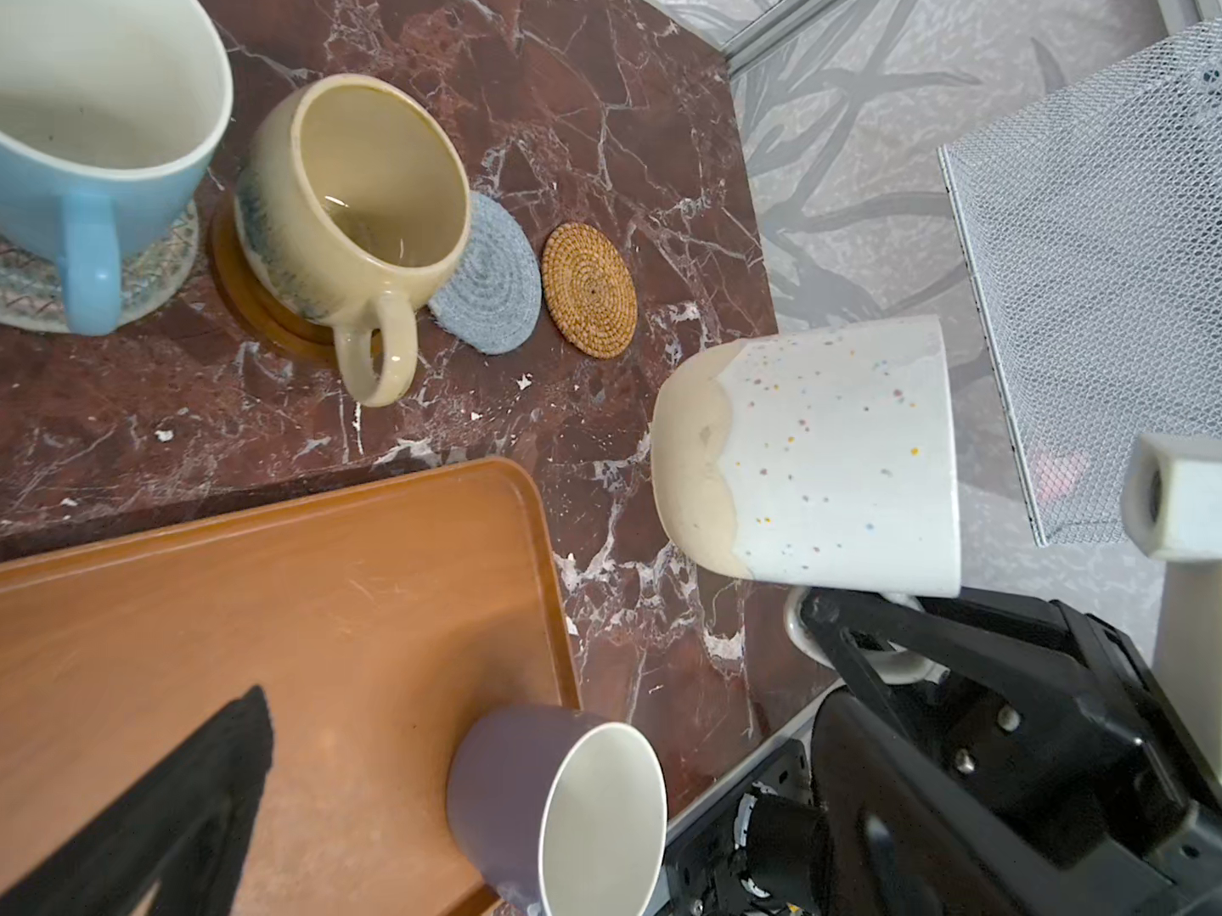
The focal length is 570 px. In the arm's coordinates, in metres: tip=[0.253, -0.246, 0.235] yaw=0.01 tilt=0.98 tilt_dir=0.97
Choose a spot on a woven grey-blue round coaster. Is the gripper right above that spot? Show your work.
Woven grey-blue round coaster: pixel (489, 298)
Spot straight below the gripper: (209, 644)
Offset right in the picture ~ 0.142 m
Offset up in the picture ~ 0.199 m
Picture right, in the arm's axes = (cos(yaw), sin(yaw)) = (cos(0.01), sin(0.01)) = (1.000, 0.010)
Picture up, in the arm's axes = (-sin(yaw), cos(yaw)) = (-0.010, 1.000)
Move = offset right * picture right + offset up * picture up = 0.142 * (1.000, 0.010) + 0.199 * (-0.010, 1.000) = (0.140, 0.200) m
Goal = tip + move = (0.253, -0.246) + (0.140, 0.200) = (0.393, -0.046) m
Distance to move = sqrt(0.140**2 + 0.200**2) = 0.244 m
Lined up (within 0.02 m)? 0.244 >= 0.02, so no
